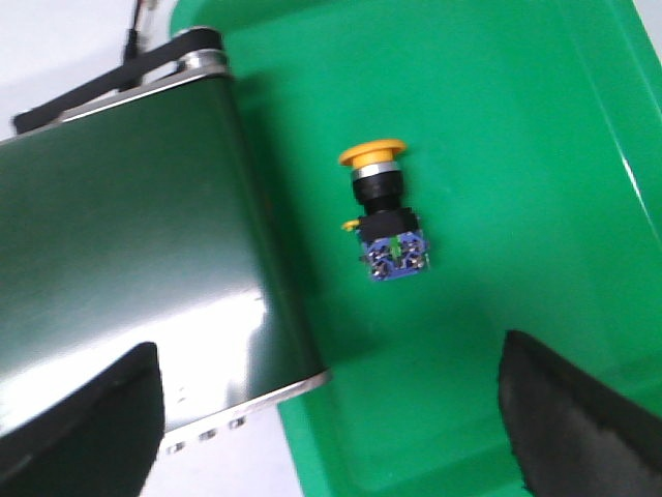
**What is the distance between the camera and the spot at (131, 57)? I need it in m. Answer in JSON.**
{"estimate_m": 0.310}

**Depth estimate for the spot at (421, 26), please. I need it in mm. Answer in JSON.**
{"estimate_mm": 317}

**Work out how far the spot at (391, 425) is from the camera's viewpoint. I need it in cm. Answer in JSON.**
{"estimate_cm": 27.8}

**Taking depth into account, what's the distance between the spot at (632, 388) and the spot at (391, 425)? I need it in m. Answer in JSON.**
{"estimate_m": 0.135}

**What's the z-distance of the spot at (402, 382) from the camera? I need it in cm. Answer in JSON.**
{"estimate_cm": 28.1}

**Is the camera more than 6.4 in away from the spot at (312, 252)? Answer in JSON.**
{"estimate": true}

